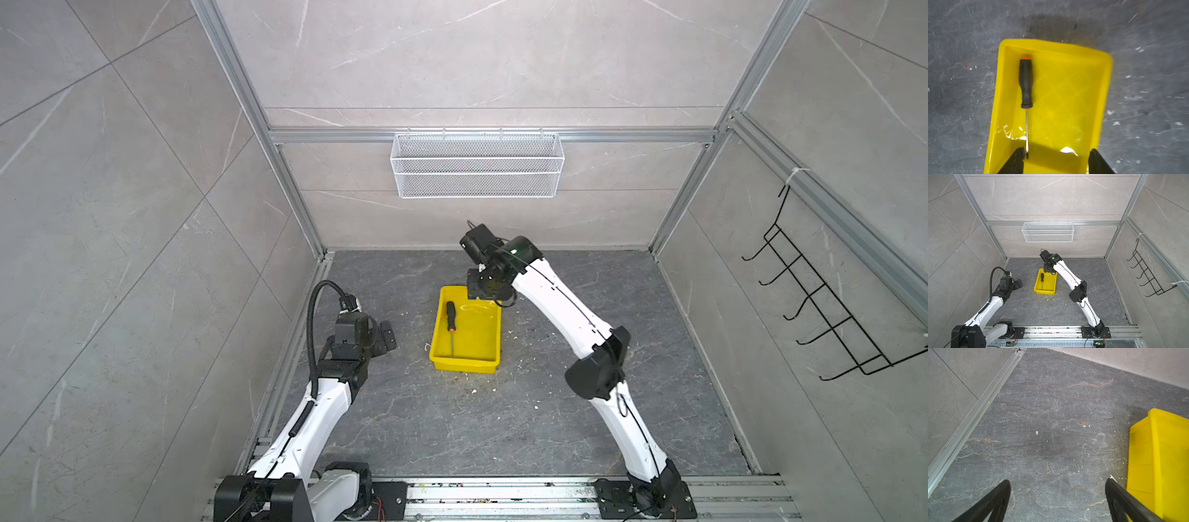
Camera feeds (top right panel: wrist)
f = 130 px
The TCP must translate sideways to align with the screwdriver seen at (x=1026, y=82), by 5.8 cm left.
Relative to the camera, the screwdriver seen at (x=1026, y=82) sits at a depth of 24.2 cm.
